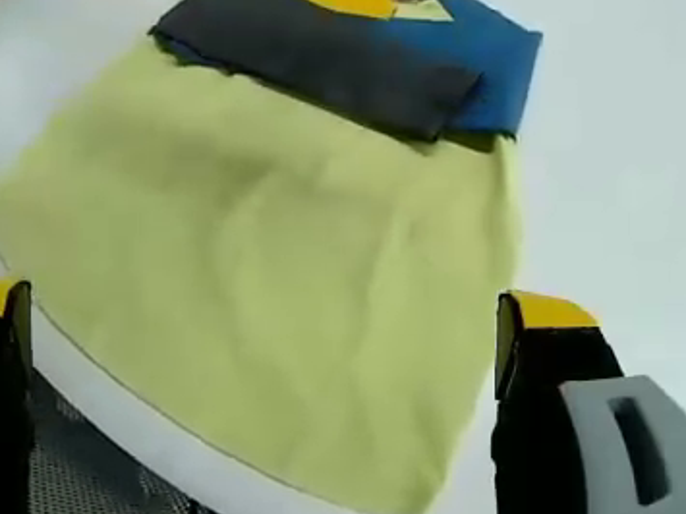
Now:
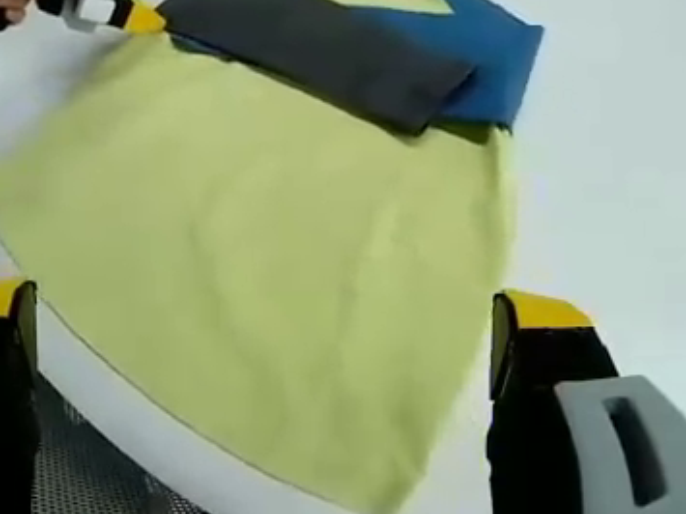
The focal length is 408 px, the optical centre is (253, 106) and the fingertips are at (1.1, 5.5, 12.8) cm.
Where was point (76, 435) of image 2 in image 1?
[71, 434]
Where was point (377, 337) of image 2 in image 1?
[389, 342]
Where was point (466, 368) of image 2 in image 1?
[481, 374]
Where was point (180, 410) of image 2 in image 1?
[187, 419]
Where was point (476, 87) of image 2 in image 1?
[481, 96]
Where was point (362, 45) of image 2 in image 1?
[366, 55]
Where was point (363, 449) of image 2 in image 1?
[380, 454]
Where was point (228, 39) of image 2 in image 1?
[231, 51]
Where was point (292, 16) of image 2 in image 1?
[295, 26]
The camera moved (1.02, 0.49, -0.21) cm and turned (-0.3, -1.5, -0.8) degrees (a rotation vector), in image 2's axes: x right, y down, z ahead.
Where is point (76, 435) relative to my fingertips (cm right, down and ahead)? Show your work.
In image 1: (71, 434)
Lens distortion: too large to triangulate
Depth ≈ 15.0 cm
Right of the camera ≈ -9.6 cm
Down from the camera ≈ 17.8 cm
Offset = (right, down, depth) − fingertips = (-9.6, 17.8, 15.0) − (1.1, 5.5, 12.8) = (-10.7, 12.3, 2.2) cm
If I closed now, would that point be between the fingertips? no
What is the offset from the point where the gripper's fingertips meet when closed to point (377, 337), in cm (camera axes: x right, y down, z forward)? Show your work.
In image 1: (389, 342)
Lens distortion: too large to triangulate
Depth ≈ 17.2 cm
Right of the camera ≈ 6.1 cm
Down from the camera ≈ 11.4 cm
Offset = (right, down, depth) − fingertips = (6.1, 11.4, 17.2) − (1.1, 5.5, 12.8) = (5.0, 5.9, 4.4) cm
If I closed now, would that point be between the fingertips? no
